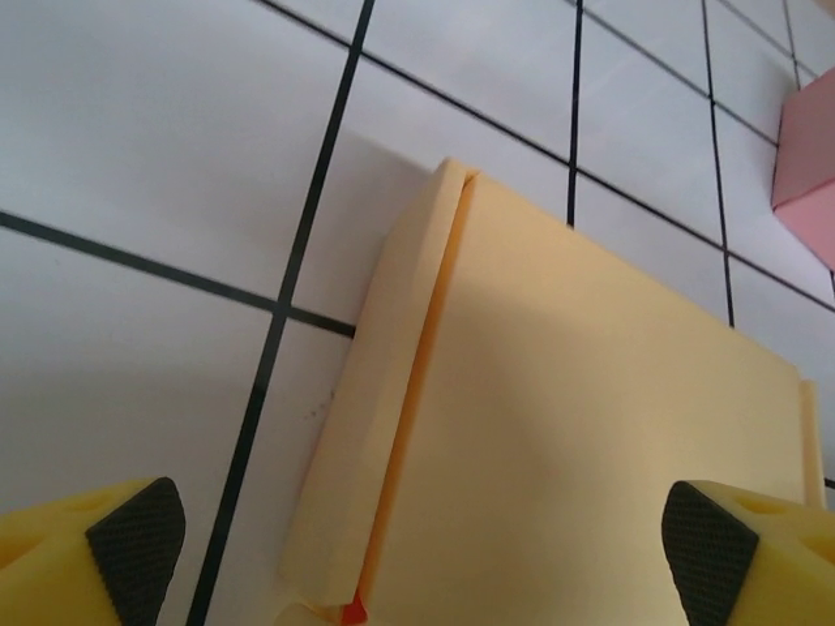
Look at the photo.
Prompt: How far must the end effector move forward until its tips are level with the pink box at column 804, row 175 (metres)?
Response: The pink box at column 804, row 175: 0.218m.

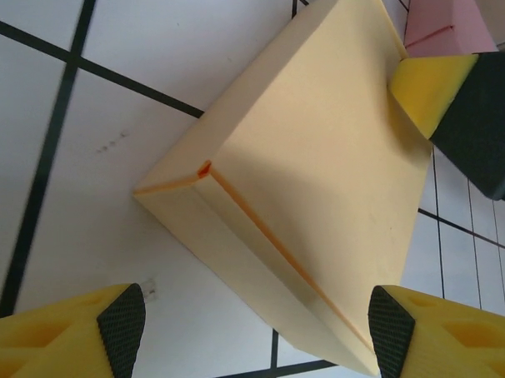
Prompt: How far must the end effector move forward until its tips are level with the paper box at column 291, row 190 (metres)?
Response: The paper box at column 291, row 190: 0.020m.

